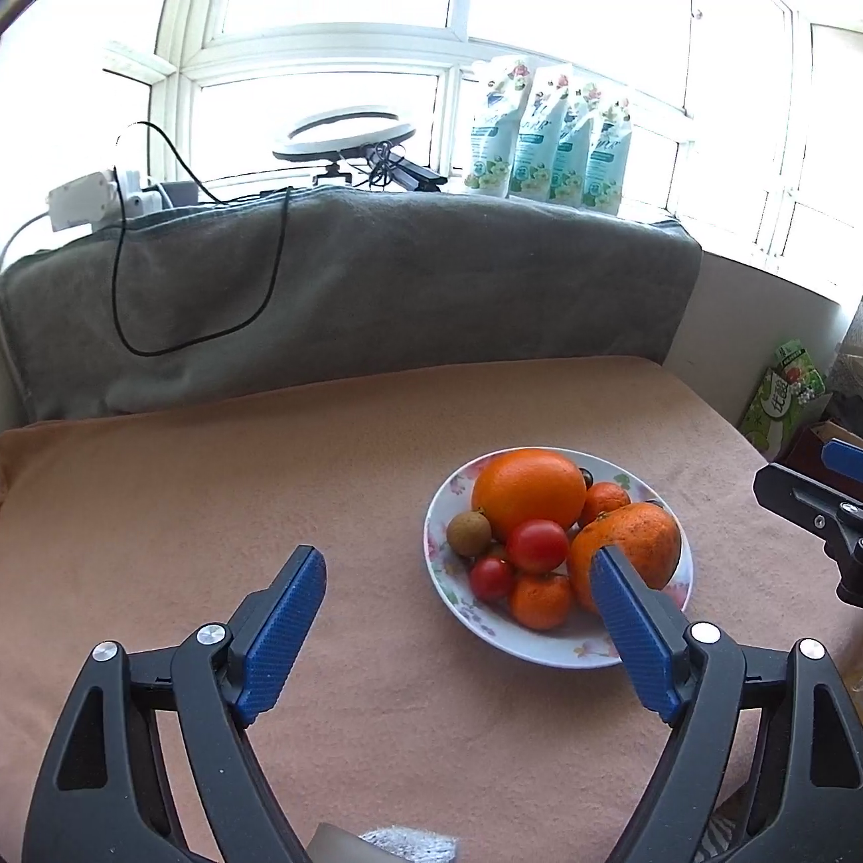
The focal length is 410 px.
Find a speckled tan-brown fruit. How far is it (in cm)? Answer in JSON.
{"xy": [467, 532], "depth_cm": 23.2}
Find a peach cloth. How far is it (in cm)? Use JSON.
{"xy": [135, 532], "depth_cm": 23.9}
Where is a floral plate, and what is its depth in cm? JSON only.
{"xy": [582, 642], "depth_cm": 20.1}
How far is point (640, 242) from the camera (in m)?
0.40
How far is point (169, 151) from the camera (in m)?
0.61
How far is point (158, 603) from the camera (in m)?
0.20
